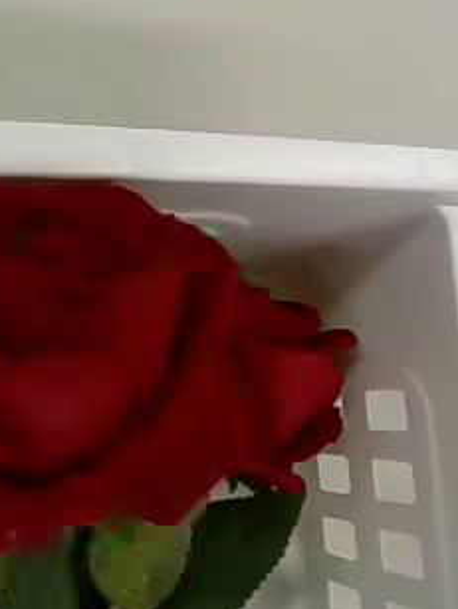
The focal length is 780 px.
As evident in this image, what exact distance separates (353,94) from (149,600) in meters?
0.253

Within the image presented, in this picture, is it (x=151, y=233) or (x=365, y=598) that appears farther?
(x=365, y=598)

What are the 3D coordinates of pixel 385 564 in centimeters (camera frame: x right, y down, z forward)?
(5.7, 9.5, 28.7)

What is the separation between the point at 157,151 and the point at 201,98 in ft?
0.473

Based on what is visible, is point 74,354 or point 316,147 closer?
point 74,354

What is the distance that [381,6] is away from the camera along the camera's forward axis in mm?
388

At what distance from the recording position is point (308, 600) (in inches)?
12.87

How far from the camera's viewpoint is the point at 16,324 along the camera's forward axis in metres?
0.185

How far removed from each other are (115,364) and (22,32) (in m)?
0.203

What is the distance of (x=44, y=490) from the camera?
0.176m

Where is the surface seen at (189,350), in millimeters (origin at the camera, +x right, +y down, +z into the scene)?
(-9, 11, 186)

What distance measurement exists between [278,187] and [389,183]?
0.118 feet

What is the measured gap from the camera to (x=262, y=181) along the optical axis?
22.2 cm

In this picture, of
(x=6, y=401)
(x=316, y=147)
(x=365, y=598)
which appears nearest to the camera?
(x=6, y=401)

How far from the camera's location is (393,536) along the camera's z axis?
0.924ft

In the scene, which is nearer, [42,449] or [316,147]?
[42,449]

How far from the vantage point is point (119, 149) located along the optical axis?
8.20 inches

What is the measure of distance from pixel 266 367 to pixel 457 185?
0.274ft

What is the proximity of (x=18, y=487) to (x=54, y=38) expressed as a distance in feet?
0.704

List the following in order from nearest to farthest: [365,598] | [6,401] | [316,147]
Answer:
[6,401]
[316,147]
[365,598]

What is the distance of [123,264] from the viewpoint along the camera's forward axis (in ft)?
0.642

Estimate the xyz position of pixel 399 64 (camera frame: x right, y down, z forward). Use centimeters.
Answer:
(8.6, -12.1, 38.9)

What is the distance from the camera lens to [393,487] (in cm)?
28.1
